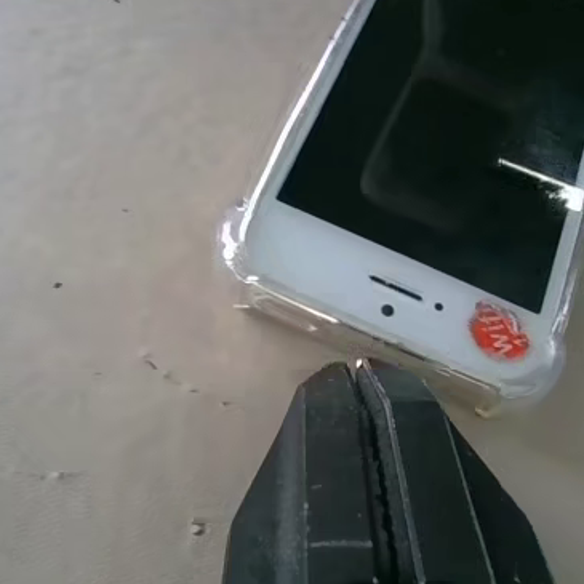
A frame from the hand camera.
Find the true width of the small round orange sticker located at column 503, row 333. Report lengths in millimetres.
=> 11 mm wide.
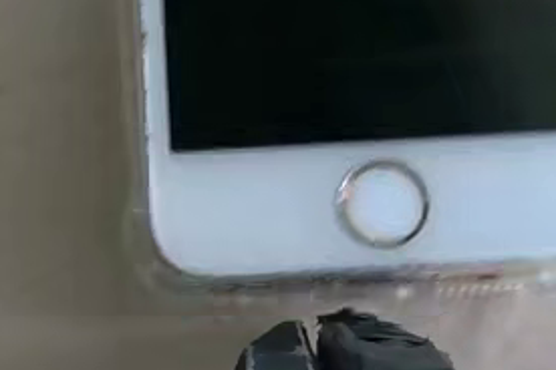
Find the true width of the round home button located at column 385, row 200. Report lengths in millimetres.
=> 11 mm wide.
